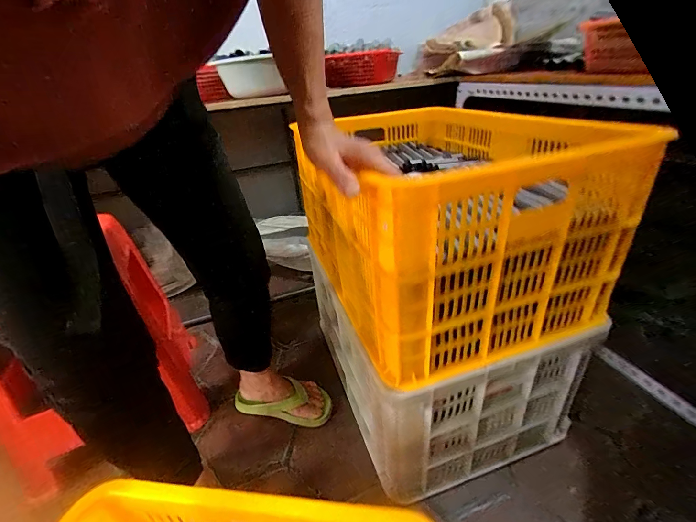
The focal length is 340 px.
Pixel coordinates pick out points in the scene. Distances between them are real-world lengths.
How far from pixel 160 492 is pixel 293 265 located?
1020 mm

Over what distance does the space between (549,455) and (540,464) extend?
0.088 ft

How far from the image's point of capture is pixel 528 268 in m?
0.460

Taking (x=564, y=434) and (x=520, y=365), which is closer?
(x=520, y=365)

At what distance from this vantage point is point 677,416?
0.603 metres

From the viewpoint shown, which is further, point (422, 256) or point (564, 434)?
point (564, 434)

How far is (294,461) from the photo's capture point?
2.376 feet

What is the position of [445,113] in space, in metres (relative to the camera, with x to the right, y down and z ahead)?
(0.257, -0.389, 0.885)

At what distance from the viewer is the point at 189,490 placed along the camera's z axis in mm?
388

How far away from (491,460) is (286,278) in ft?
3.284

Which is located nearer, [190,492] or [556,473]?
[190,492]

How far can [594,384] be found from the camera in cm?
73.3

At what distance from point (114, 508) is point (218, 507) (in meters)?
0.141

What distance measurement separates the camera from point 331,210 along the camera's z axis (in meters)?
0.618

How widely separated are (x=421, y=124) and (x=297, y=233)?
2.078 feet

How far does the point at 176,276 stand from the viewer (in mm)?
1282

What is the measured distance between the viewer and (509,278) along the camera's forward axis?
18.38 inches

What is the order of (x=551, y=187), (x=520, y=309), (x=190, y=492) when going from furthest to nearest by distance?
(x=551, y=187)
(x=520, y=309)
(x=190, y=492)

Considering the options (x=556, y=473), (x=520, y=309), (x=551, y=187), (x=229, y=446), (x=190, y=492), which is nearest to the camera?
(x=190, y=492)

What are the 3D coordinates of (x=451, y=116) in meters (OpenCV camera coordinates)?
(0.270, -0.377, 0.882)

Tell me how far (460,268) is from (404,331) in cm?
10.9

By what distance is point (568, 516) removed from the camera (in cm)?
59.4

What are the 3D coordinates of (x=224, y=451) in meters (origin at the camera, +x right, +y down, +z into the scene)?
(-0.279, 0.432, 0.764)
